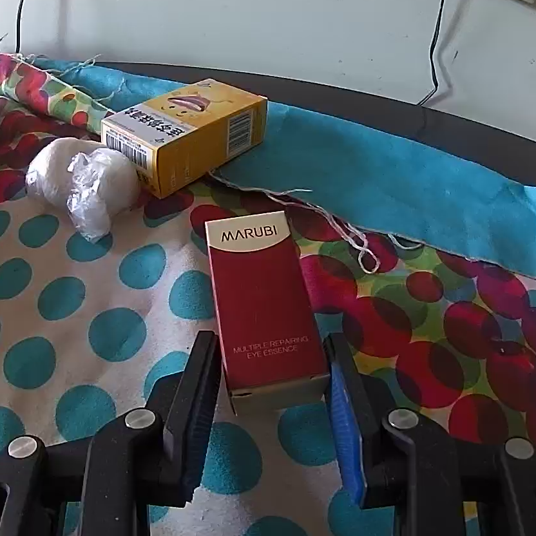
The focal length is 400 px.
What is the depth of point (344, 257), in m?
0.18
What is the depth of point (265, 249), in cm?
12.7
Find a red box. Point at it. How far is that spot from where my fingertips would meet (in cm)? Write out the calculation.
Where the fingertips would meet: pixel (273, 352), depth: about 12.9 cm
Red box: pixel (272, 356), depth: about 10.3 cm
Ahead = object depth - fingertip depth = 10.3 - 12.9 = -2.6 cm
Right of the fingertips: about 0.0 cm
Down from the fingertips: about -0.6 cm
Distance = sqrt(ahead^2 + right^2 + down^2) = sqrt((-2.6)^2 + 0.0^2 + (-0.6)^2) = 2.7 cm
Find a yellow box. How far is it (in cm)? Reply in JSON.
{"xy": [180, 135], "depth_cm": 18.4}
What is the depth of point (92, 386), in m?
0.13
